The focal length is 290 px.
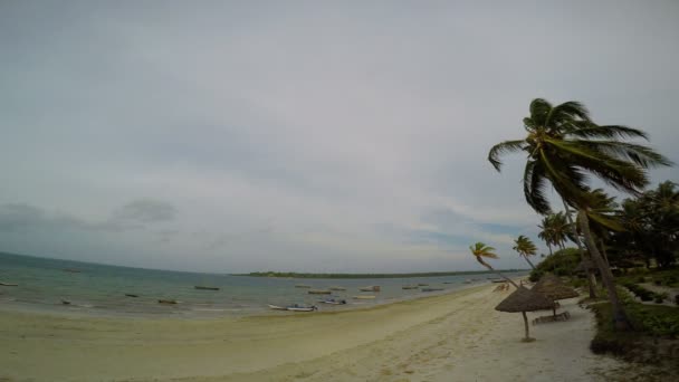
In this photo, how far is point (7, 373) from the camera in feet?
28.4

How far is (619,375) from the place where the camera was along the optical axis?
658 centimetres

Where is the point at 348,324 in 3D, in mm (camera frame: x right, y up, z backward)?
(691, -9709, -20938)

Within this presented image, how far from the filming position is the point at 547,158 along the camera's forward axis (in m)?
9.62

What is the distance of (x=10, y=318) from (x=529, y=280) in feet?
211

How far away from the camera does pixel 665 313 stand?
371 inches

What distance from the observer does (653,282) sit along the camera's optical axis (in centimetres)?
1939

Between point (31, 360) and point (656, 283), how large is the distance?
3246 centimetres

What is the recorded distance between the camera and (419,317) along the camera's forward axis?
2348 centimetres

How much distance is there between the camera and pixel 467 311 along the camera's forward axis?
24.5 metres

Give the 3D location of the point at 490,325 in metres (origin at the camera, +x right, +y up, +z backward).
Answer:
(8.39, -7.46, -15.95)

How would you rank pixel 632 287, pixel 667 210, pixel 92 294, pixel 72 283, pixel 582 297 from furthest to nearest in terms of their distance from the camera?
pixel 72 283 → pixel 92 294 → pixel 667 210 → pixel 582 297 → pixel 632 287

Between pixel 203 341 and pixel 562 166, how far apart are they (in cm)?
1731

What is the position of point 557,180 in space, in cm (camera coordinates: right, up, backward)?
(683, 33, -900)

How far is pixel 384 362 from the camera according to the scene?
10953 mm

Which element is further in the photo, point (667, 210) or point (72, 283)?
point (72, 283)

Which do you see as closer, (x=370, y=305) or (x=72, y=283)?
(x=370, y=305)

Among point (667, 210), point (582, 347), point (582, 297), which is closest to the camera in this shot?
point (582, 347)

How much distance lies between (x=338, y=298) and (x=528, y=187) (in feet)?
133

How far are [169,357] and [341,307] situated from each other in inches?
954

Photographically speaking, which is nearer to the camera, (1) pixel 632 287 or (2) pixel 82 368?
(2) pixel 82 368

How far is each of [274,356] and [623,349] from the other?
11.8 metres

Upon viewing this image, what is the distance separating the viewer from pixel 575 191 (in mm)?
8453
